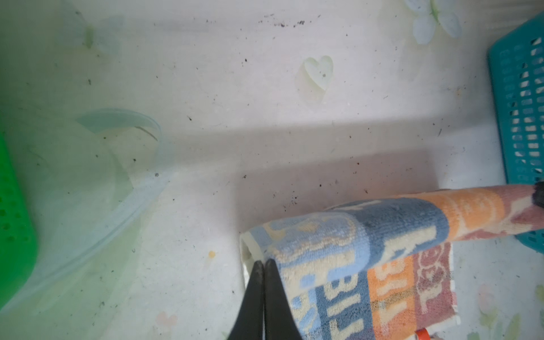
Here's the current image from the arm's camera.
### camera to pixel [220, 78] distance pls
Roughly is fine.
17 cm.

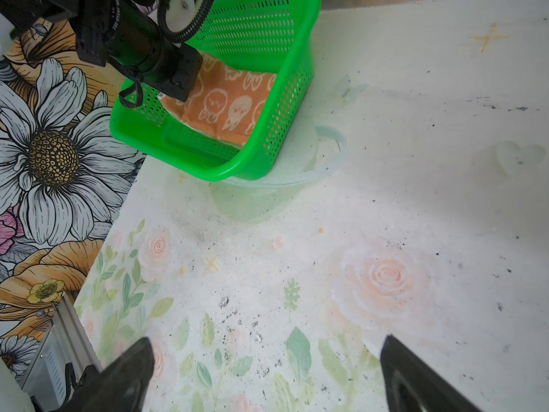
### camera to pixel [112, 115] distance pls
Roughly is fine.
44 cm.

